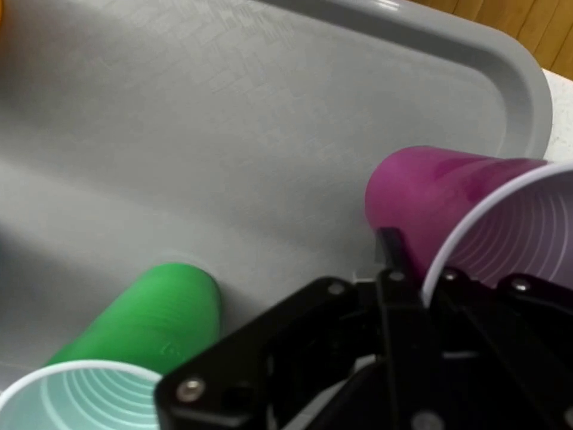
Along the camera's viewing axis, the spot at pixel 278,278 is 0.290m out.
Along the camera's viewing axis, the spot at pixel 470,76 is 0.247m out.
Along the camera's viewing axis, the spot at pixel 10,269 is 0.288m out.
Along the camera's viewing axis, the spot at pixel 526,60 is 0.229m out.
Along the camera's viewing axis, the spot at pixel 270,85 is 0.250m out.
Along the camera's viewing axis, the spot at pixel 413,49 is 0.242m out.
